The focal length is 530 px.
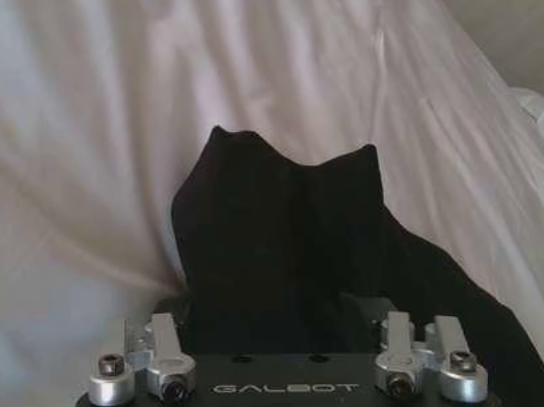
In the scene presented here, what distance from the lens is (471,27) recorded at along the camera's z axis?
3310mm

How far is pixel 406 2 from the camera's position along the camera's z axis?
3.046 feet

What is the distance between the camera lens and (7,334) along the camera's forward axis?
0.458 feet

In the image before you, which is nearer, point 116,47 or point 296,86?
point 116,47

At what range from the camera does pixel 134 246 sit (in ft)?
0.632

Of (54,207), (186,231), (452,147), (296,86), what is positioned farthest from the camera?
(452,147)

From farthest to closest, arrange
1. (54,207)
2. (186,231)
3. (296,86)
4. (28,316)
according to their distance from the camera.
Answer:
(296,86) → (186,231) → (54,207) → (28,316)

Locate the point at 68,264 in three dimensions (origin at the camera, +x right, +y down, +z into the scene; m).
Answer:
(-0.065, 0.020, 0.165)

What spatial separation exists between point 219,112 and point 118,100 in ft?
0.234

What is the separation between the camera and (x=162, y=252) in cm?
20.5

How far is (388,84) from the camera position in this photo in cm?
52.1

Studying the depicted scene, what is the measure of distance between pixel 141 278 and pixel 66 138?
0.058 metres

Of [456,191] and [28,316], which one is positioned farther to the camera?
[456,191]

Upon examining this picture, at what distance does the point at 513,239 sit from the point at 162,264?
45.8 cm

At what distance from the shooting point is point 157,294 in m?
0.192

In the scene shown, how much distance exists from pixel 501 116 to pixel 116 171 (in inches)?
36.32

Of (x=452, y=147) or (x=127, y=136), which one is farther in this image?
(x=452, y=147)

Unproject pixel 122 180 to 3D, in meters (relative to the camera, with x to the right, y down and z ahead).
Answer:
(-0.059, -0.009, 0.203)

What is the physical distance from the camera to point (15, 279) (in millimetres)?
148

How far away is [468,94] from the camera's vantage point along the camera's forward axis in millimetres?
834

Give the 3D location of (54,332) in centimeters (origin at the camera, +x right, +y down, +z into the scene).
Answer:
(-6.3, 3.8, 15.1)

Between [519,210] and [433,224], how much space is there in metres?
0.257
